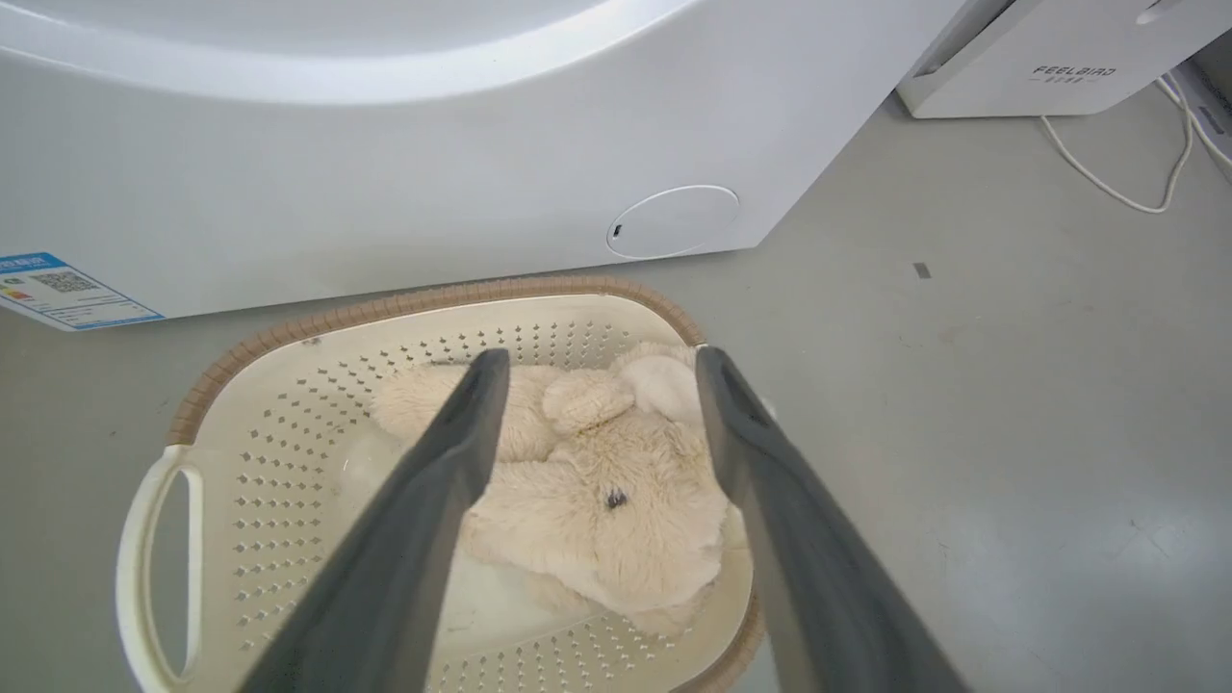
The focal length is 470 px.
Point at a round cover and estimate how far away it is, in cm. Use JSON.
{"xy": [675, 219], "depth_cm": 39.4}
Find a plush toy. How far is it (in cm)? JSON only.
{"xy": [596, 471], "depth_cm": 25.0}
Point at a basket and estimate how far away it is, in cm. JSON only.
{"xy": [279, 333], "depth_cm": 25.7}
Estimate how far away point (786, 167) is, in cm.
35.5
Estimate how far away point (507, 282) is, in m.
0.290
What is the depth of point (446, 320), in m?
0.297
